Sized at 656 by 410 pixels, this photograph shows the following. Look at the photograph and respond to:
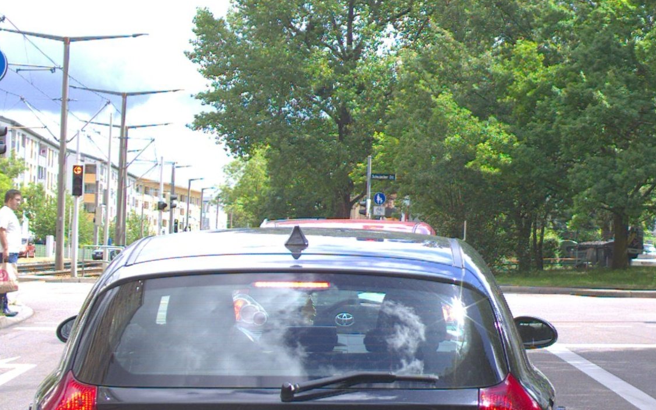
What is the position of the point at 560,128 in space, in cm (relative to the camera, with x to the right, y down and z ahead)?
(742, -240, 6341)

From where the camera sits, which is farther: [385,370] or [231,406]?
[385,370]

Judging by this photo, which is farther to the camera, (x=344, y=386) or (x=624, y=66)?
(x=624, y=66)

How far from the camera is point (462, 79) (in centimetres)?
7282

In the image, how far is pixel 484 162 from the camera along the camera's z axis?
219 feet

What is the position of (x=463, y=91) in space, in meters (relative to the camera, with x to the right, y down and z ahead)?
(4.39, -3.67, 64.72)

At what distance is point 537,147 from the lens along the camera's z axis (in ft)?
208

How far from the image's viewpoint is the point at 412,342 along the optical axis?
266 inches

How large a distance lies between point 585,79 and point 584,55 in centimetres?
117

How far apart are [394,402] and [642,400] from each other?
1124 cm

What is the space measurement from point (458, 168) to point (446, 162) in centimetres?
177

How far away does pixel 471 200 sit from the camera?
71.9 meters

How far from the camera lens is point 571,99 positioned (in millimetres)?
63932

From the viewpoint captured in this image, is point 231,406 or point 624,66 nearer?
point 231,406

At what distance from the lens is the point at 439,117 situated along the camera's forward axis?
7436 centimetres

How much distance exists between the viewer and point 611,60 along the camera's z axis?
5785cm

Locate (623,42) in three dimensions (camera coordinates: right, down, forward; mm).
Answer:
(8651, -4747, 58285)

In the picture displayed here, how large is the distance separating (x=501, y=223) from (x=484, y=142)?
17.2 feet

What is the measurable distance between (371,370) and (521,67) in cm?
6151

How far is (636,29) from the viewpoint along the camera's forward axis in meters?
59.4

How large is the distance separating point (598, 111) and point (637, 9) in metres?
3.36

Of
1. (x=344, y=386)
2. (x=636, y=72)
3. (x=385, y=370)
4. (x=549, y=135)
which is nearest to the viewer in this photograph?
(x=344, y=386)

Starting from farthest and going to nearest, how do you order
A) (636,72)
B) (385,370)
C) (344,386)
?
(636,72)
(385,370)
(344,386)
